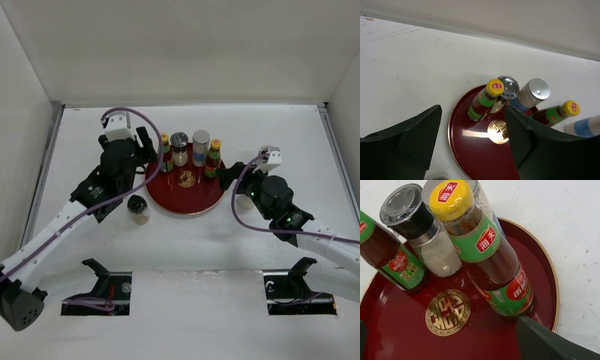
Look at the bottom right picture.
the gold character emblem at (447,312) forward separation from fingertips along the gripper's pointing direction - 0.14 m
